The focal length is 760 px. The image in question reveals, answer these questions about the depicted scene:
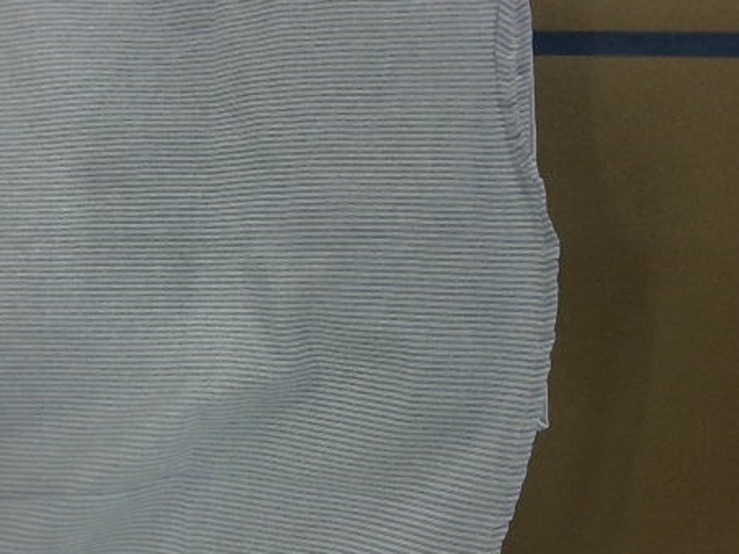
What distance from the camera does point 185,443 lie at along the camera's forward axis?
30.7 cm

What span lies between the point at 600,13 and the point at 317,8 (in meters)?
0.114

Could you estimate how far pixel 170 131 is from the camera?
0.311m

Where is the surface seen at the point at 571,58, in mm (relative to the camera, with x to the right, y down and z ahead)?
(81, -89, 309)

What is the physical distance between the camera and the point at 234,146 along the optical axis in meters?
0.308

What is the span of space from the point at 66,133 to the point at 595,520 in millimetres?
271

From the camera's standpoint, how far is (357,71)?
0.305m

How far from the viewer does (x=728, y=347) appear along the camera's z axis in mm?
303

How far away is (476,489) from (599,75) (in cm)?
17.0

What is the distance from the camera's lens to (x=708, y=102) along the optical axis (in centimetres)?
30.4

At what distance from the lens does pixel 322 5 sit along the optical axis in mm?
309

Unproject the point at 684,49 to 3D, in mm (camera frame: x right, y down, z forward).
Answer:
(125, -90, 306)

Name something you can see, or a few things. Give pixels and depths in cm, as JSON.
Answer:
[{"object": "shirt", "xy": [154, 277], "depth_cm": 30.9}]

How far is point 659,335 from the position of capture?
1.002ft

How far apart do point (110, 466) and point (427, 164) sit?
0.179 meters

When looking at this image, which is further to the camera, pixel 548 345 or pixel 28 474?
pixel 28 474
